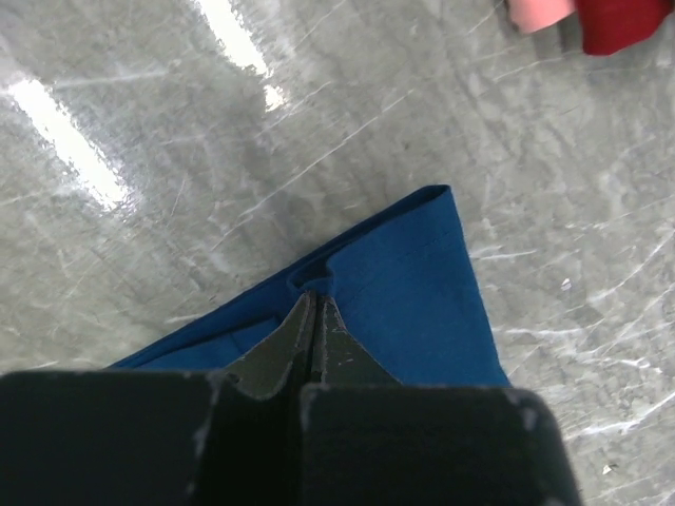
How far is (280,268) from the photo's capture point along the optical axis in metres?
0.186

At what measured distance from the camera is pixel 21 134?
0.145 metres

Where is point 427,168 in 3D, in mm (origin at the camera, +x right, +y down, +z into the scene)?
(41, -40, 187)

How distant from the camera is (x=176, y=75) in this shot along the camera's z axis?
0.494 feet

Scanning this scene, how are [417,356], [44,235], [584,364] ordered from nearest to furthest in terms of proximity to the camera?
[44,235] < [417,356] < [584,364]

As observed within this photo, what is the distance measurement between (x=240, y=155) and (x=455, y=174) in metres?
0.097

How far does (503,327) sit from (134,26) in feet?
0.728

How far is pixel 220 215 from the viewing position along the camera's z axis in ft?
0.564

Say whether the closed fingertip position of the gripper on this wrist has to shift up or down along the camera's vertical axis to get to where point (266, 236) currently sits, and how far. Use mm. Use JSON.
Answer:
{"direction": "up", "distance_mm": 26}

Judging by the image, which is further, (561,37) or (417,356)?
(417,356)

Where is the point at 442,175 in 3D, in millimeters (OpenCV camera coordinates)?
(49, -37, 190)

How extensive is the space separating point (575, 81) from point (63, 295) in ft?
0.801

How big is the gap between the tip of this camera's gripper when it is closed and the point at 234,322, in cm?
5.8

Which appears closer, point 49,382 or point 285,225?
point 49,382

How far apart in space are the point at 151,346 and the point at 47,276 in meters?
0.050

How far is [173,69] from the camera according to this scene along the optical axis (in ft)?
0.491

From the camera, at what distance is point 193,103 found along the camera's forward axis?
0.509ft

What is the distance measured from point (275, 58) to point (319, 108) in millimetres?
25

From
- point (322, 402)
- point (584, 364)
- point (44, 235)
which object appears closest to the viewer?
point (322, 402)

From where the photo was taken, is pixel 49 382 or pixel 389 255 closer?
pixel 49 382

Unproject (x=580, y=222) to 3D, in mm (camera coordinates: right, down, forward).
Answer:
(131, -18, 219)

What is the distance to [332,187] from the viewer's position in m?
0.179

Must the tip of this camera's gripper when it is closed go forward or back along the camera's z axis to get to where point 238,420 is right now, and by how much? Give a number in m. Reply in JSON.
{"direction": "back", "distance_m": 0.105}

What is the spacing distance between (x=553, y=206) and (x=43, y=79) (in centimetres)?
22.7

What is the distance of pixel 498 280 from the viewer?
219 mm

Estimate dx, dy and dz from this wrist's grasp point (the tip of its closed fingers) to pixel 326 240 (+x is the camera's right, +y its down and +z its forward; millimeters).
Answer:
(2, -24, 38)

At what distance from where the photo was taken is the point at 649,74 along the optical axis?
0.198 meters
